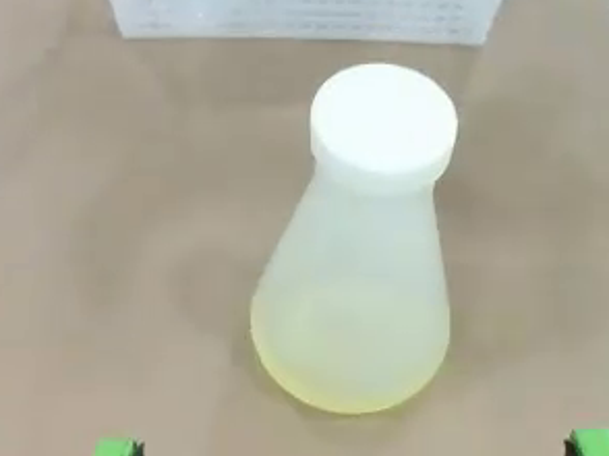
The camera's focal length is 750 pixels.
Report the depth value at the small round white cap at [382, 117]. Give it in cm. ~25.1 centimeters
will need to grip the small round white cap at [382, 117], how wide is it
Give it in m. ~0.049 meters
